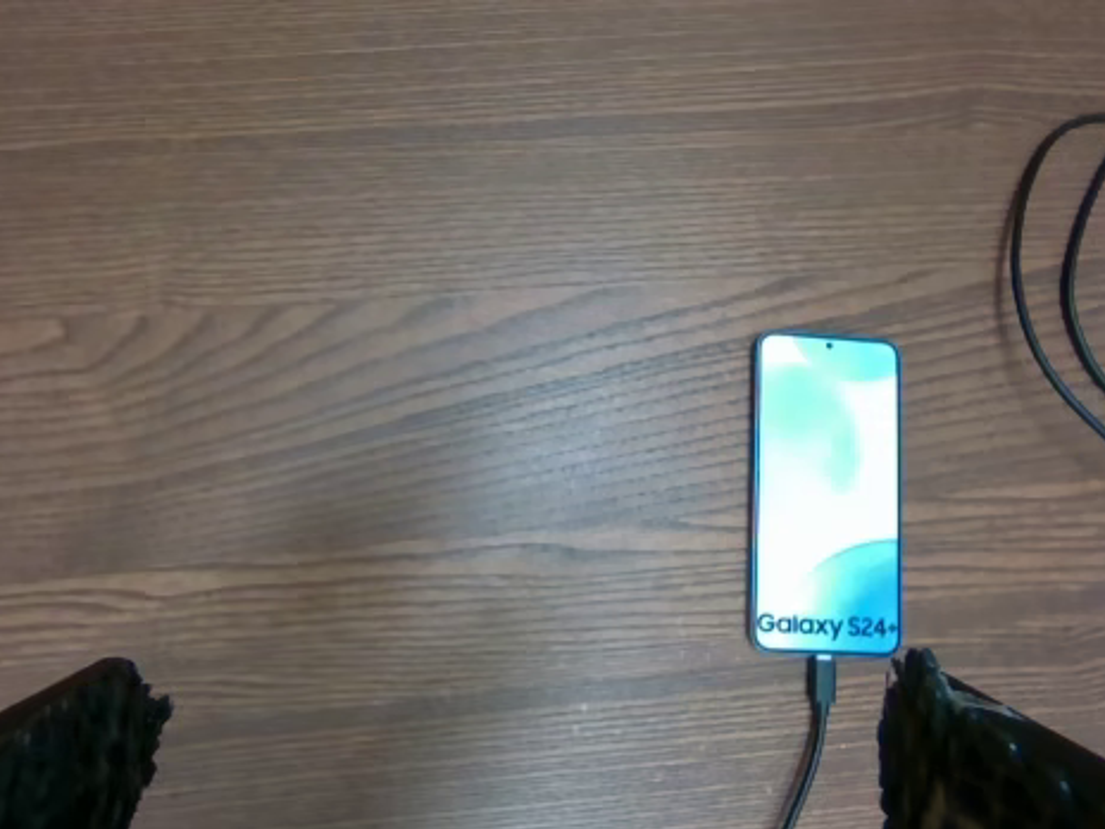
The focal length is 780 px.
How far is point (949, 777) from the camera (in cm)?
8.4
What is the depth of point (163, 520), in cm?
36.2
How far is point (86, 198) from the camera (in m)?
0.38
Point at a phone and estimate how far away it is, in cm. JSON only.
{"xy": [825, 558], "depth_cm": 37.9}
